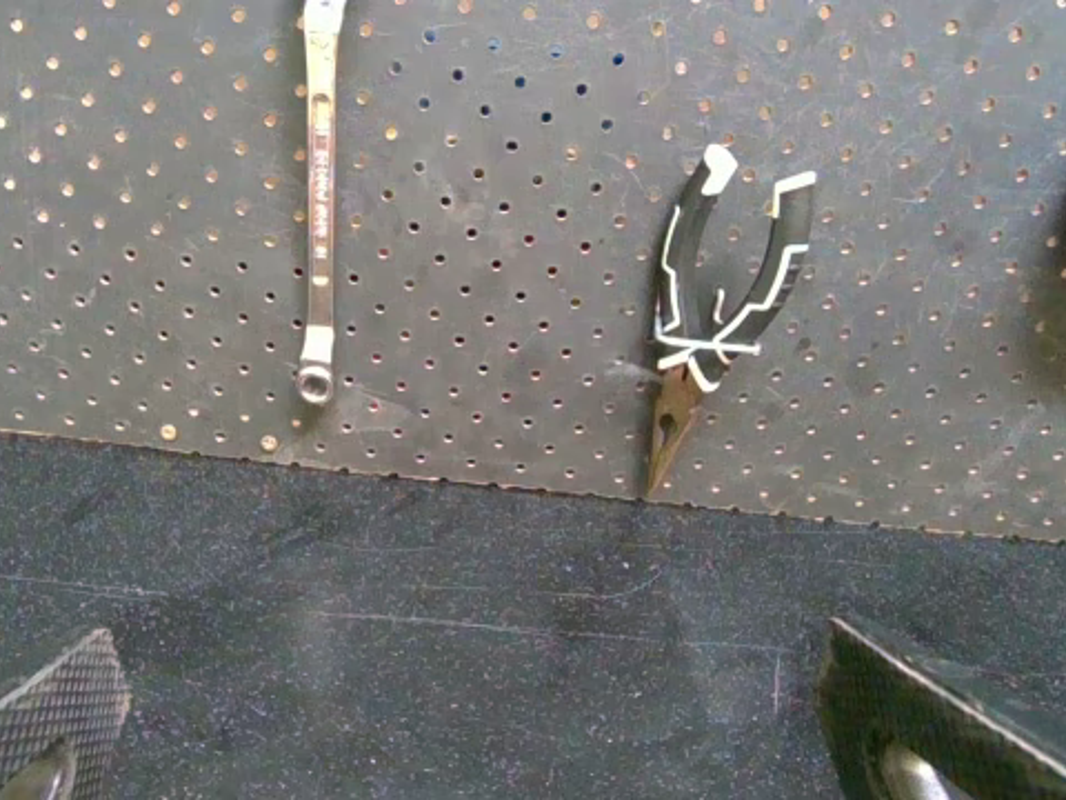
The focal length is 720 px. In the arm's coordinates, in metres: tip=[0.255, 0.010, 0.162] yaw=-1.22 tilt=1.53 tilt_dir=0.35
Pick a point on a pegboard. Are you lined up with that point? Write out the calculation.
Pegboard: pixel (29, 167)
Where the gripper would land if lowered vertically: below the image
Gap right in the image ≈ -0.205 m
Gap up in the image ≈ 0.249 m
Image right, in the arm's axes = (cos(yaw), sin(yaw)) = (cos(-1.22), sin(-1.22)) = (0.344, -0.939)
Image up, in the arm's axes = (-sin(yaw), cos(yaw)) = (0.939, 0.344)
Move = gap right × image right + gap up × image up = -0.205 × (0.344, -0.939) + 0.249 × (0.939, 0.344) = (0.163, 0.278) m
New position = tip + move = (0.255, 0.010) + (0.163, 0.278) = (0.418, 0.288) m
Length of the move = √(0.163² + 0.278²) = 0.322 m
Lined up (within 0.02 m)? 0.322 ≥ 0.02, so no
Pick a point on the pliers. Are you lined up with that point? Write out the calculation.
Pliers: pixel (700, 336)
Where the gripper would land if lowered vertically: below the image
Gap right in the image ≈ 0.102 m
Gap up in the image ≈ 0.238 m
Image right, in the arm's axes = (cos(yaw), sin(yaw)) = (cos(-1.22), sin(-1.22)) = (0.344, -0.939)
Image up, in the arm's axes = (-sin(yaw), cos(yaw)) = (0.939, 0.344)
Move = gap right × image right + gap up × image up = 0.102 × (0.344, -0.939) + 0.238 × (0.939, 0.344) = (0.259, -0.014) m
New position = tip + move = (0.255, 0.010) + (0.259, -0.014) = (0.514, -0.004) m
Length of the move = √(0.259² + (-0.014)²) = 0.259 m
Lined up (within 0.02 m)? 0.259 ≥ 0.02, so no
